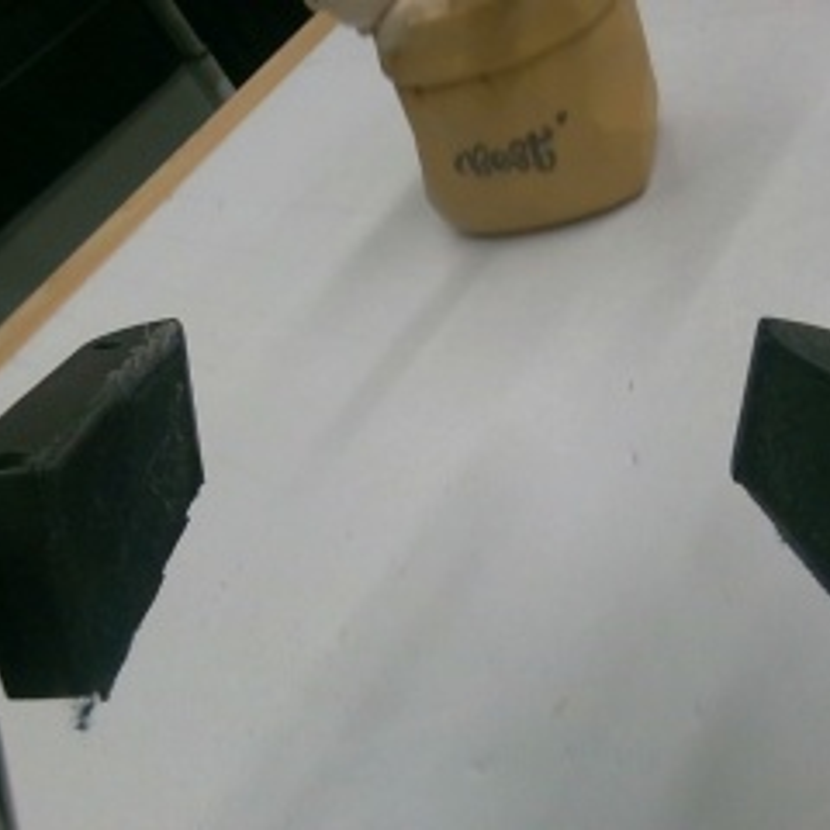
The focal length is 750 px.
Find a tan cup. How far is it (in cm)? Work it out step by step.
Pixel: (523, 74)
Endpoints: (415, 133), (651, 78)
Apparent span = √((651 - 415)² + (133 - 78)²) = 242 px
Actual span ≈ 7.3 cm
Distance from the camera = focal length × actual span / apparent span = 750 × 7.3 / 242 = 22.6 cm
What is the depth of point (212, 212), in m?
0.379
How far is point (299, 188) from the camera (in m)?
0.354
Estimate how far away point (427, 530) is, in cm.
19.7
